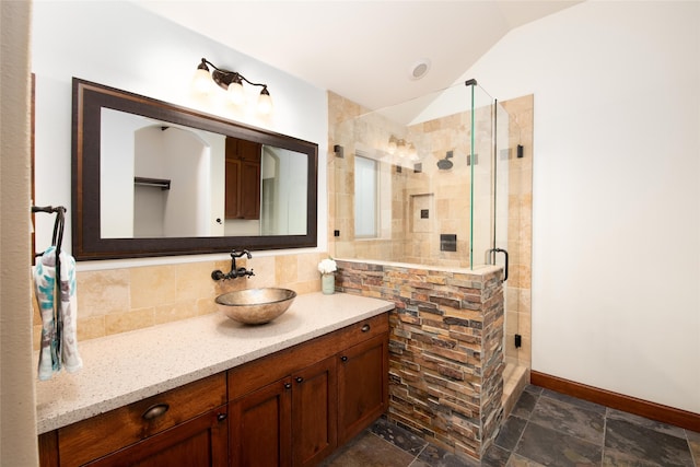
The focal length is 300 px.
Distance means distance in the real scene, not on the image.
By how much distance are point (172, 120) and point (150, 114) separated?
4.0 inches

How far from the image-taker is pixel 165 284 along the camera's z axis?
5.27 ft

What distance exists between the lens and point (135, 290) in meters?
1.50

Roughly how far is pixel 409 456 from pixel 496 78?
3.01m

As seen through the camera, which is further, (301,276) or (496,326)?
(301,276)

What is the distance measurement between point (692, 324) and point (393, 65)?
274 cm

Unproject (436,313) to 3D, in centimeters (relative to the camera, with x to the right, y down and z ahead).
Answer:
(53, 49, 186)

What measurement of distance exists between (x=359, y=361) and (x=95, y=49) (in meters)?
2.07

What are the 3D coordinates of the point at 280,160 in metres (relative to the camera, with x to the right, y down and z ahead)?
(-0.49, -0.52, 2.14)

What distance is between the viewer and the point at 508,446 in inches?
72.1

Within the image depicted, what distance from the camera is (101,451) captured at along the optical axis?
3.04 feet

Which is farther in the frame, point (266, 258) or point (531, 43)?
point (531, 43)

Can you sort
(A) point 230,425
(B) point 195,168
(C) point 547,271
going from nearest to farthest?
1. (A) point 230,425
2. (B) point 195,168
3. (C) point 547,271

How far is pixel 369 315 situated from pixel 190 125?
1.51 meters

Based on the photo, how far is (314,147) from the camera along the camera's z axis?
7.77ft

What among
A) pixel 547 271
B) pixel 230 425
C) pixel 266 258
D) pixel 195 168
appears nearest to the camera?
pixel 230 425

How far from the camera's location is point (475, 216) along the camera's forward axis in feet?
6.58

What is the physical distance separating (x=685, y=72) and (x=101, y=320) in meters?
3.66

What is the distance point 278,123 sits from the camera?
6.98ft

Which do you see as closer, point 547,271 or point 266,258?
point 266,258

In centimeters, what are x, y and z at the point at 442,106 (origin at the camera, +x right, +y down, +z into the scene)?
(75, -103, 244)

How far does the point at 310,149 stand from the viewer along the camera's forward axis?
2332 mm

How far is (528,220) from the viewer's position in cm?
256
